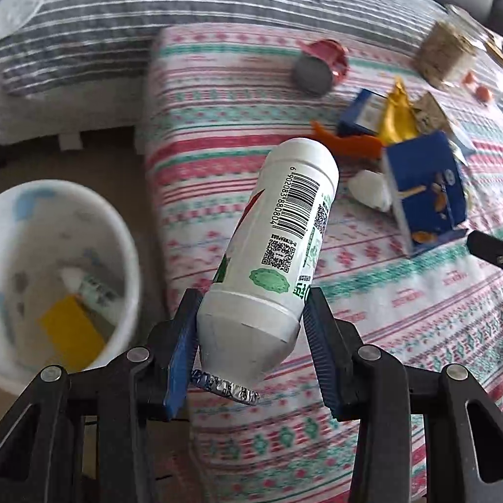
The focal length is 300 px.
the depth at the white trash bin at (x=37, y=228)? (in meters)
0.256
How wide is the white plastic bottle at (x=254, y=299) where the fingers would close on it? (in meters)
0.035
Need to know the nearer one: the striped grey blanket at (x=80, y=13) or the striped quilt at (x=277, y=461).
striped quilt
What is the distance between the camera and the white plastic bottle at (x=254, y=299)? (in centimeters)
9.9
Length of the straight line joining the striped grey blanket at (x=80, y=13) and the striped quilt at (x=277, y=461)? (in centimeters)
55.7
